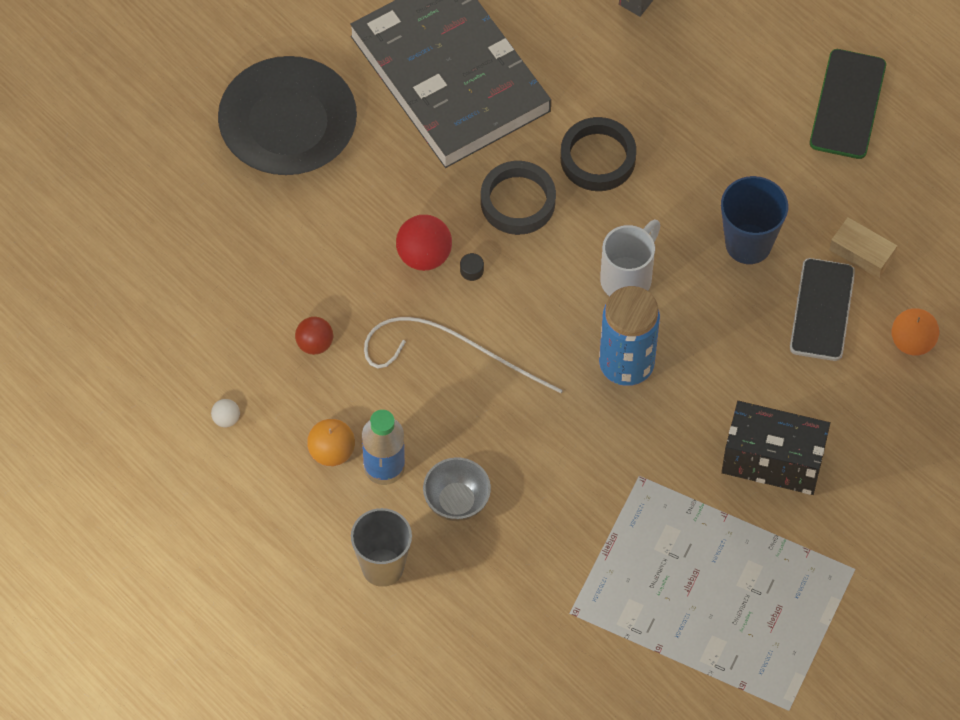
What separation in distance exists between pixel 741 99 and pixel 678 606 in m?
0.745

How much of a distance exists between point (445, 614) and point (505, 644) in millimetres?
84

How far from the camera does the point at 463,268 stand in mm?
4476

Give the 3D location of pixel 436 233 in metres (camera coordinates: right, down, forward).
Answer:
(-0.056, -0.163, 4.444)

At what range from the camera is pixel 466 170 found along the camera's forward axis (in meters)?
4.567

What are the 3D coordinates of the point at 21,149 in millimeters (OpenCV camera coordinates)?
(-610, -280, 4578)

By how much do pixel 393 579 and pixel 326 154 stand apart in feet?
2.038

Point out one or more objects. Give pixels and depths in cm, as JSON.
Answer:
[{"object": "bottle", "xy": [383, 448], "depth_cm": 427.0}, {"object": "block", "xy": [863, 247], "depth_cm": 448.6}]

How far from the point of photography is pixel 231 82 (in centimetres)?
460.4

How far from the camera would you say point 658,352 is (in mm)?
4445

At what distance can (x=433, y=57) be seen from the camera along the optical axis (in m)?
4.610

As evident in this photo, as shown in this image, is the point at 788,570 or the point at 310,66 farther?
the point at 310,66

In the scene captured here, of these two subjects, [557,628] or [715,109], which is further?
[715,109]

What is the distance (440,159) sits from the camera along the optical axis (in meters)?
4.574

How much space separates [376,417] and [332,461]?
116 millimetres

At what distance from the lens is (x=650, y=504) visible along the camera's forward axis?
14.261ft

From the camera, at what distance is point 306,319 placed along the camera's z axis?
173.84 inches
